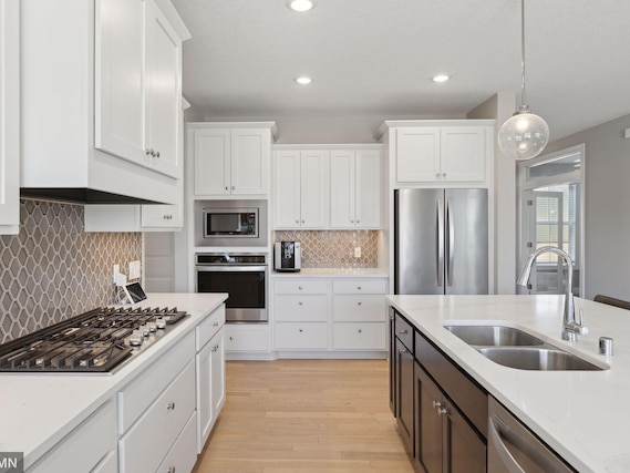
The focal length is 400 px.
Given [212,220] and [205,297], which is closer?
[205,297]

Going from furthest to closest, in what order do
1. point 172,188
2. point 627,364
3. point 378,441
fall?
point 378,441 → point 172,188 → point 627,364

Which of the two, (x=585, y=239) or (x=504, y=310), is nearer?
(x=504, y=310)

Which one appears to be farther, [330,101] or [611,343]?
[330,101]

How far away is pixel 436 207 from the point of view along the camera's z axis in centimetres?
391

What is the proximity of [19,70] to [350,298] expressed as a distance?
3371mm

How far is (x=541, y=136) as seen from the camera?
2321mm

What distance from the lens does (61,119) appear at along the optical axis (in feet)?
4.01

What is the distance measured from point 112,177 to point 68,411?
790 mm

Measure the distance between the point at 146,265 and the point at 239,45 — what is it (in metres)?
2.48

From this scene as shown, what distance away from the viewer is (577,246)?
580 centimetres

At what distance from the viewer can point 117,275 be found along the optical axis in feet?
8.10

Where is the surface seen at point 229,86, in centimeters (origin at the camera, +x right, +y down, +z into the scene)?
(-80, -140, 369)

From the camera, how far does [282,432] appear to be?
2644mm

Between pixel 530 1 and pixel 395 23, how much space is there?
30.3 inches

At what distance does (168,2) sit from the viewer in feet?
6.35

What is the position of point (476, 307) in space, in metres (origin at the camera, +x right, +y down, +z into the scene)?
(0.96, 0.42, 2.40)

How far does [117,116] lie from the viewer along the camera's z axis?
1.43 metres

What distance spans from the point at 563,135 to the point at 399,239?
3.65m

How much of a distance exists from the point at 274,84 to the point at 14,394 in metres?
3.19

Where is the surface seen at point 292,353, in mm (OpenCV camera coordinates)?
(-236, 1235, 4154)

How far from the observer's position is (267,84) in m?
3.64

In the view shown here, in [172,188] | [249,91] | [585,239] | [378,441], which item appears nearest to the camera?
[172,188]
